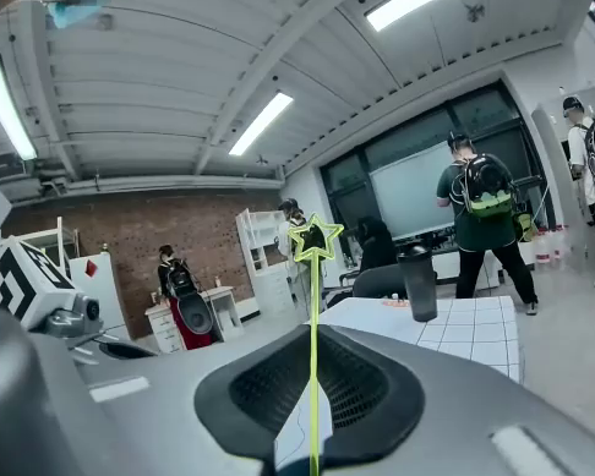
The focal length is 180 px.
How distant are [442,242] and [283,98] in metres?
2.946

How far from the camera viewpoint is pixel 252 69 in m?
1.391

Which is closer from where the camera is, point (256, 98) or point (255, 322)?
point (256, 98)

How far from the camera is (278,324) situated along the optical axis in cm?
261.5

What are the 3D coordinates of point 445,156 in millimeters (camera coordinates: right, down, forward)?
(2174, -1228, 2115)

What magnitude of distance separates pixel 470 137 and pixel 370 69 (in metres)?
1.731

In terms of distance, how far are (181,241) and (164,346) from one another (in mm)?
1591

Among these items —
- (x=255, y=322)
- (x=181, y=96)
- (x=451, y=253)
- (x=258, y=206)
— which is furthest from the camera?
(x=258, y=206)

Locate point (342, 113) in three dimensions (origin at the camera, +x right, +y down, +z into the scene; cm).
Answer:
(66.5, -195.1, 248.8)

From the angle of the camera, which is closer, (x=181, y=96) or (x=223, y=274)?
(x=181, y=96)

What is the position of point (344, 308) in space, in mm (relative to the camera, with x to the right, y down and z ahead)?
(178, 275, 672)

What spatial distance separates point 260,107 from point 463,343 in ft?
8.923

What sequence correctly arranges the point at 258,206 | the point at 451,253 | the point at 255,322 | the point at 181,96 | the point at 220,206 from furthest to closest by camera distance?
the point at 258,206 > the point at 220,206 > the point at 255,322 > the point at 451,253 > the point at 181,96

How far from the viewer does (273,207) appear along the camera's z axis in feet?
13.395

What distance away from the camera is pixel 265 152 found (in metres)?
3.195

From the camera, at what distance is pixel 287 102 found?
1.655m

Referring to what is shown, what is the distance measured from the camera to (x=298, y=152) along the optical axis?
3494 millimetres

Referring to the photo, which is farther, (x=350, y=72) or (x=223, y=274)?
(x=223, y=274)

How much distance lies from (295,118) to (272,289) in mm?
2680

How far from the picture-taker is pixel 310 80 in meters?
1.756

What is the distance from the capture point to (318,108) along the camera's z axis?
229.6 cm

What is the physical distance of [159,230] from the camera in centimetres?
259.4

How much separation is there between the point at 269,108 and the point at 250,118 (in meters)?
0.682
